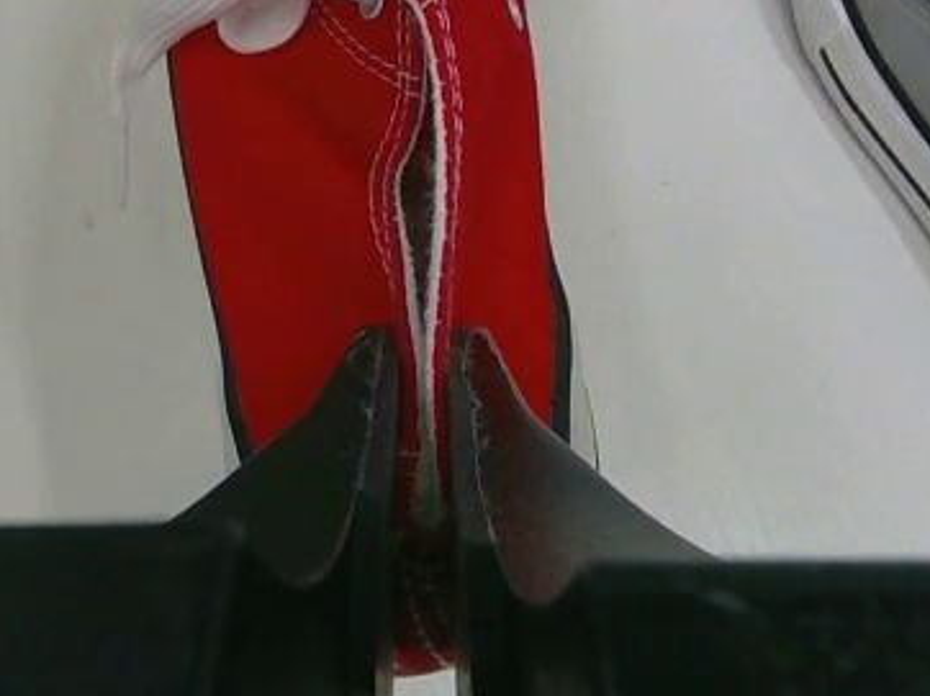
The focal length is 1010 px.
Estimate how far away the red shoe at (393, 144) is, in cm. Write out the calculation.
Real size: about 6.0 cm
Endpoints: (185, 162), (539, 133)
Apparent size = sqrt((539 - 185)^2 + (162 - 133)^2) = 355 px
Depth = focal length * real size / apparent size = 1010 * 6.0 / 355 = 17.1 cm
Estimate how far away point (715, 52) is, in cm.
36.5
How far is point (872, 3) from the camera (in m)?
0.34
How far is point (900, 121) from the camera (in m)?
0.33
